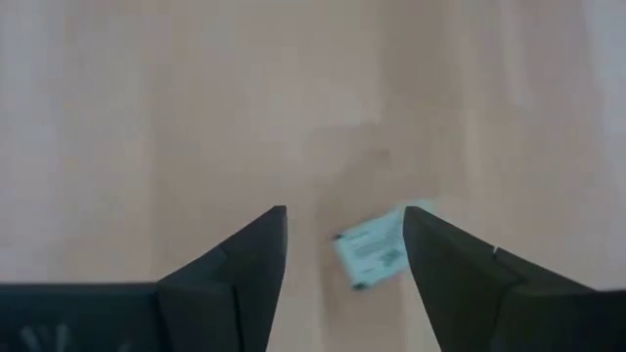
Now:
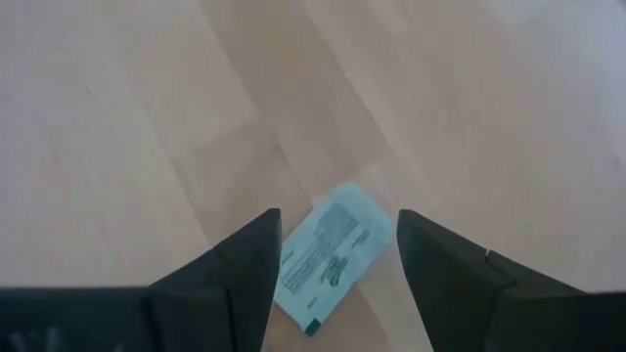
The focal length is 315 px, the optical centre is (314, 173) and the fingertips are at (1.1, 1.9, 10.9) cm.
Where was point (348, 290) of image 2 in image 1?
[393, 273]
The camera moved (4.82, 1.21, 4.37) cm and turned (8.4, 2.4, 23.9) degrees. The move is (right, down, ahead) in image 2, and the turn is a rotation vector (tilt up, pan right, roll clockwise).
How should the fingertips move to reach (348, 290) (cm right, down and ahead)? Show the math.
Match in image 1: (393, 273)
Lens distortion: small
With the camera's turn undone = (393, 273) rotated by (-8.4, -2.4, -23.9) degrees = (428, 283)
Parallax in x = 428 − 348 = 80 px
Pixels from centre = 428 − 314 = 114 px
Depth = (focal length × move right − pixels from centre × move ahead) / parallax = (315 × 4.82 − 114 × 4.37) / 80 = (1518.3 − 498.18) / 80 = 1020.12 / 80 = 12.8 cm
Right of the camera = (x − centre x) × depth / focal length = (348 − 314) × 12.8 / 315 = 1.4 cm
Down from the camera = (y − centre y) × depth / focal length = (290 − 173) × 12.8 / 315 = 4.8 cm
Offset = (right, down, depth) − fingertips = (1.4, 4.8, 12.8) − (1.1, 1.9, 10.9) = (0.3, 2.9, 1.9) cm
Would closing now pinch that exact spot? no
